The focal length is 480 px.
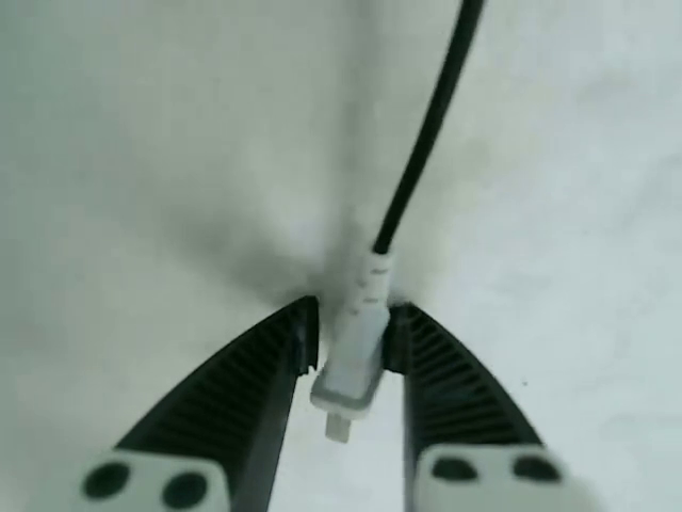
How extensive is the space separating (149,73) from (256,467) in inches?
3.18

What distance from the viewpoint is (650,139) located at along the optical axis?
103 millimetres

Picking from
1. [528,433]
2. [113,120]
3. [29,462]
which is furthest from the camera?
[29,462]

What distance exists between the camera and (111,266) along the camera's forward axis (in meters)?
0.126

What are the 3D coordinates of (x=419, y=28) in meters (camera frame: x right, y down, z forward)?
(0.013, -0.044, 0.093)

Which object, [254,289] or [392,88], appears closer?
[392,88]

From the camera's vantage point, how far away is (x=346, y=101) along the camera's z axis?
10.1cm

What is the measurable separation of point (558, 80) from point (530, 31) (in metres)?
0.012

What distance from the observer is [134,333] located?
13.8cm

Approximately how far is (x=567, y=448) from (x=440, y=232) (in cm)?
9.2

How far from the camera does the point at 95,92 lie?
0.102 m

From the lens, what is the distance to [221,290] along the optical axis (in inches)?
5.08

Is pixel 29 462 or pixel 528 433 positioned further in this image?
pixel 29 462

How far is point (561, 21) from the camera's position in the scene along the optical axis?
0.091 meters

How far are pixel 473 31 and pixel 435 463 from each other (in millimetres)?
73

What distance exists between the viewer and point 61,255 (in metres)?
0.125

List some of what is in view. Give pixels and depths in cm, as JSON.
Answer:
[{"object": "small white two-prong plug", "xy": [356, 357], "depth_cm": 12.0}]

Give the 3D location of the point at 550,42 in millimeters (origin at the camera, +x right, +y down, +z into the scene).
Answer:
(38, -41, 93)
